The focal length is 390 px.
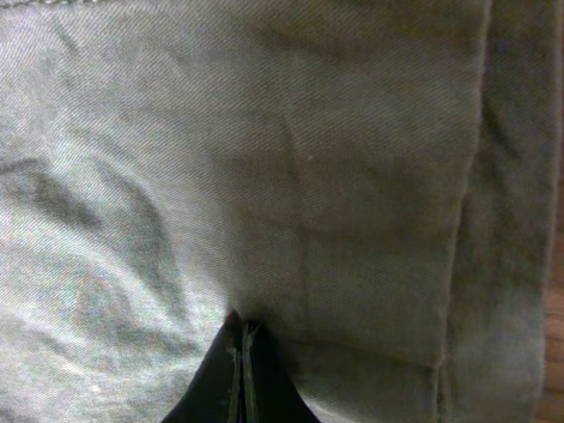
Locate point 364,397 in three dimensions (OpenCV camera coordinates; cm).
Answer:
(2.0, 4.6, 9.8)

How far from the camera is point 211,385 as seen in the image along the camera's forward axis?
2.46 inches

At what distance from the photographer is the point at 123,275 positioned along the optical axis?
0.317ft

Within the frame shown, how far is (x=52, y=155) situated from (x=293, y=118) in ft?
0.200

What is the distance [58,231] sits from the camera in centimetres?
9.6

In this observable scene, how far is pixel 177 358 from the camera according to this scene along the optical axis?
10.2 centimetres

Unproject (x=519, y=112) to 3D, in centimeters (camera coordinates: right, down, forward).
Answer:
(4.3, -1.8, 7.4)

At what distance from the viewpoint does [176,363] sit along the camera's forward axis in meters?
0.102

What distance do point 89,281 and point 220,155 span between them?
51 mm

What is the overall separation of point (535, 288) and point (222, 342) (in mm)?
65

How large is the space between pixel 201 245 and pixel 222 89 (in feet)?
0.119

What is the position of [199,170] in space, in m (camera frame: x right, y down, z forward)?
(-0.019, -0.009, 0.086)

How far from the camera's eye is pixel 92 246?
0.314 feet

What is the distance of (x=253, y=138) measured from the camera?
0.082 m

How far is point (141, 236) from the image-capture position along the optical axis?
0.306ft

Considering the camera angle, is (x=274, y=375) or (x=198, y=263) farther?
(x=198, y=263)

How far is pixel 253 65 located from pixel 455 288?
0.205ft

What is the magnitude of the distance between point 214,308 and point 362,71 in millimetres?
63

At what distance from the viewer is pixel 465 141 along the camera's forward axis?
7.6 cm

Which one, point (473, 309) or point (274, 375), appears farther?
point (473, 309)
